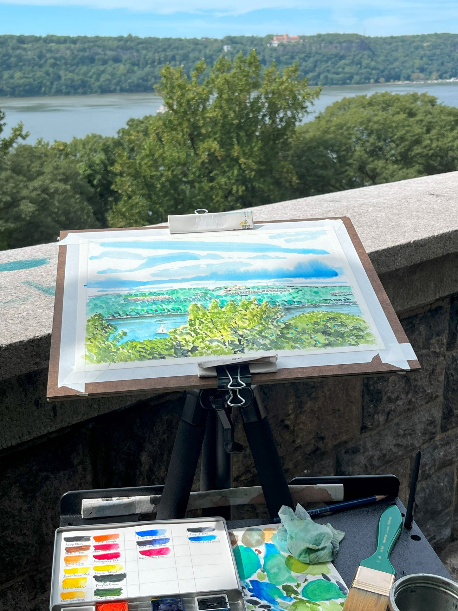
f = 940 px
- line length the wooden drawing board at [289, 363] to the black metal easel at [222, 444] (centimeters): 16.5
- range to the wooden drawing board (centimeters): 105.6
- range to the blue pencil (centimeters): 113.4
